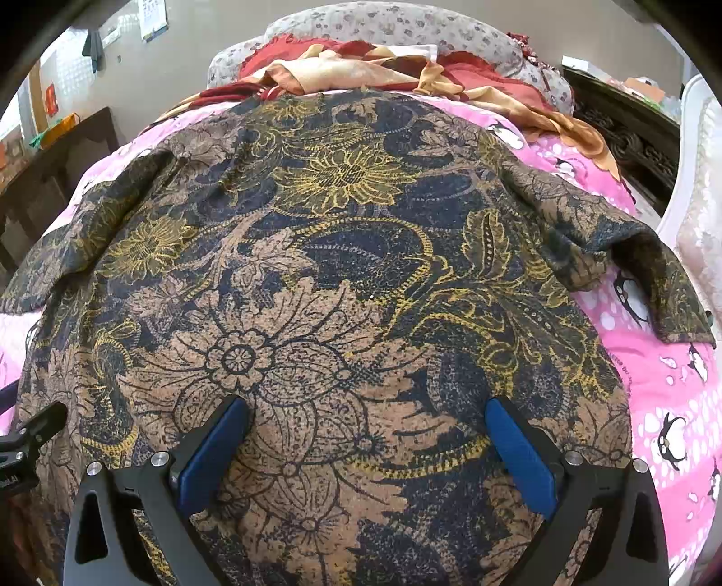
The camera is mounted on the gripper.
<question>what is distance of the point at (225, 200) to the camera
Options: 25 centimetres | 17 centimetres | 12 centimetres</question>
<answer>17 centimetres</answer>
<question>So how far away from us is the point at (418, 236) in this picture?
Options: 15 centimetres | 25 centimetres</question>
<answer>15 centimetres</answer>
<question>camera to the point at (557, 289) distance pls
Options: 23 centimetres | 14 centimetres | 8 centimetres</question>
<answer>14 centimetres</answer>
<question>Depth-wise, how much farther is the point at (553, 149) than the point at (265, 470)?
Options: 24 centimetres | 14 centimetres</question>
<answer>24 centimetres</answer>
